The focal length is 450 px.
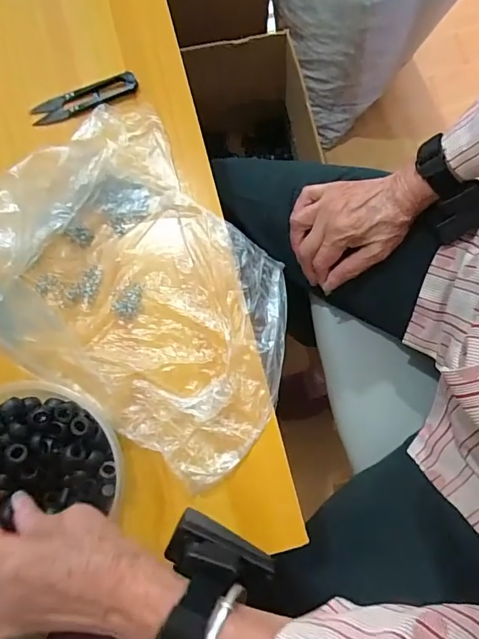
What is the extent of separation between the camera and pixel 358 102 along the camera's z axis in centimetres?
89.7

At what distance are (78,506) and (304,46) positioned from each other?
2.726 ft

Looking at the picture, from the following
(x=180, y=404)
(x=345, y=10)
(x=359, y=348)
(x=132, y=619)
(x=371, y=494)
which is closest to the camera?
(x=132, y=619)

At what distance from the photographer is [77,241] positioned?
0.42 meters

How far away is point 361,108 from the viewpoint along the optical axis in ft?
3.01

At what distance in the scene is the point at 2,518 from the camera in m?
0.31

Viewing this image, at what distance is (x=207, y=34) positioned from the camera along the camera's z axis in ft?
2.39

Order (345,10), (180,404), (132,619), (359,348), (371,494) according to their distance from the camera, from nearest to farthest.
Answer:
1. (132,619)
2. (180,404)
3. (371,494)
4. (359,348)
5. (345,10)

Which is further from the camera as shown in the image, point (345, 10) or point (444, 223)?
point (345, 10)

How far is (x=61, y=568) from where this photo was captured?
25.5cm

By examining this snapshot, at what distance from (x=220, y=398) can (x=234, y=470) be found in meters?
0.06

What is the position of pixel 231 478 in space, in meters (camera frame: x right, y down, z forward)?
(-0.006, 0.137, 0.380)

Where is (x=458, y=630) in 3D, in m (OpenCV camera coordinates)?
(0.122, 0.174, 0.235)

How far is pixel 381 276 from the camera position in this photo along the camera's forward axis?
0.45 m

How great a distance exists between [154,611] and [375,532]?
10.39 inches

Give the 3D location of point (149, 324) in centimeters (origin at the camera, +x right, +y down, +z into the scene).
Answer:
(-7.8, 0.5, 40.3)

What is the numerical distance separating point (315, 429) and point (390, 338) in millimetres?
385

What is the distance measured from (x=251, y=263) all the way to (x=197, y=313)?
0.07 m

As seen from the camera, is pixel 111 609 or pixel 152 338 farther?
pixel 152 338

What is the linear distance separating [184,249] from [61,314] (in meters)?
0.12

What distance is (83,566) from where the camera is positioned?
25.8 centimetres

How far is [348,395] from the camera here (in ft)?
1.65

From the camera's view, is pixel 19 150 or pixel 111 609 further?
pixel 19 150
